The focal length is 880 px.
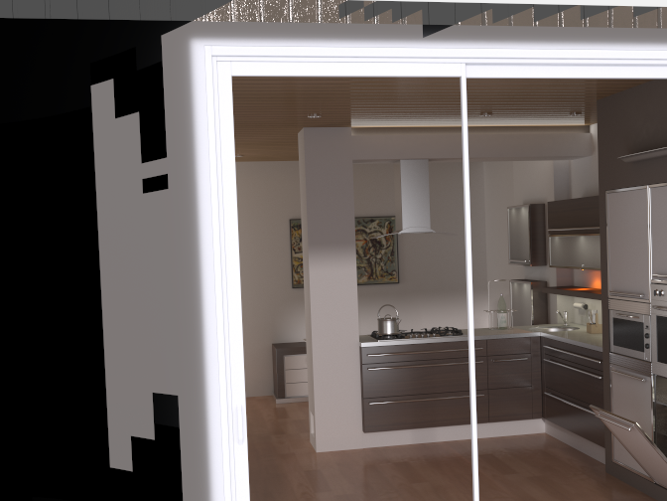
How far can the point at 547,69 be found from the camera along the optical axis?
4.07 meters

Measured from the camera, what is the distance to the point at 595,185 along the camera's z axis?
766cm

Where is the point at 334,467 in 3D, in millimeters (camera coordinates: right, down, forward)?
(11, 1688, 6810)

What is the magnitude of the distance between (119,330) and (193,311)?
1.02 ft

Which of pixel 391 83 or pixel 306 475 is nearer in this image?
pixel 391 83

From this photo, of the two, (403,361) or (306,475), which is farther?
(403,361)

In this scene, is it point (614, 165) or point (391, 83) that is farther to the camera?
point (614, 165)

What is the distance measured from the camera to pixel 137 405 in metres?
3.73

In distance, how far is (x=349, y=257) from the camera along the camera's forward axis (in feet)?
24.2

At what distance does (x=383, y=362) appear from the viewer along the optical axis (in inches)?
289

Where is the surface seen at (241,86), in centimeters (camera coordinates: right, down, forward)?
(-55, -98, 535)

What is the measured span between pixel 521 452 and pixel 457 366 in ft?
2.99

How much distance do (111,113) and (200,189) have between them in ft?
1.55

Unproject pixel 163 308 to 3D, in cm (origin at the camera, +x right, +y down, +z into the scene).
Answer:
(-72, 25, 374)

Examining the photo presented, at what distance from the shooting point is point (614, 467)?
616 cm

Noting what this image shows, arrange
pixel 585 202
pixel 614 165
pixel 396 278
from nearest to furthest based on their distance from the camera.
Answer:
pixel 614 165, pixel 585 202, pixel 396 278

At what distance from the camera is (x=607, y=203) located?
20.2 ft

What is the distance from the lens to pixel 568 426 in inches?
277

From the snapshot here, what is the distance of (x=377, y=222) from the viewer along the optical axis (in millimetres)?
10388

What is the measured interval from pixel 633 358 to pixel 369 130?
114 inches

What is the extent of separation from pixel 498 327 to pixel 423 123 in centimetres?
199

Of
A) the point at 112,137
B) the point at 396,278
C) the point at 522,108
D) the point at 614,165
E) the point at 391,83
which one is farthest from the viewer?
the point at 396,278

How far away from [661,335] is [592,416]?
1.34 meters
